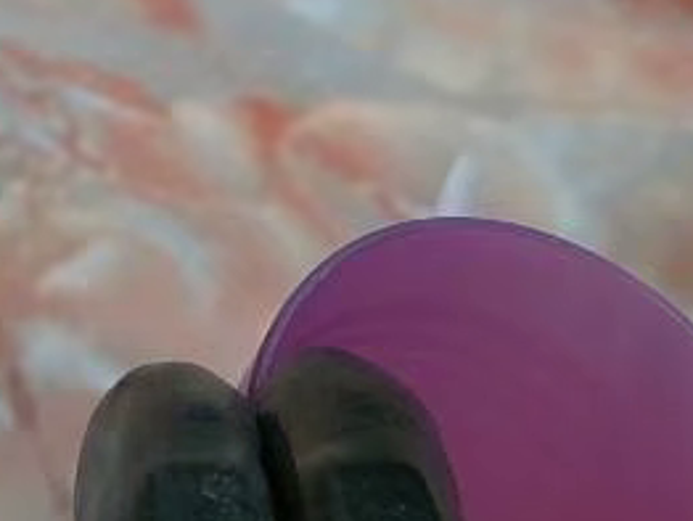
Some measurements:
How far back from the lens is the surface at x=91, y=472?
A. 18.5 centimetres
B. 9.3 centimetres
B. 9.3 centimetres
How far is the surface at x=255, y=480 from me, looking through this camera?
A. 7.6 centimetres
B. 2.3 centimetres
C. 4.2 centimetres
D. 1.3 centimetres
A. 7.6 centimetres
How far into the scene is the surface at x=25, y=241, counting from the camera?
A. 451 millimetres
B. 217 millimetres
B. 217 millimetres
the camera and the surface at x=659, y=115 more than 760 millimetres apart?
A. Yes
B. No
B. No
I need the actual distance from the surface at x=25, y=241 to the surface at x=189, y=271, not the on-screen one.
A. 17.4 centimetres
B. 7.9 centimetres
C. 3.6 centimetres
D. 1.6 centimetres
C. 3.6 centimetres
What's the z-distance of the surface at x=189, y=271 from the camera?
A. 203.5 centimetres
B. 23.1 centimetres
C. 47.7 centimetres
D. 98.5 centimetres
B. 23.1 centimetres
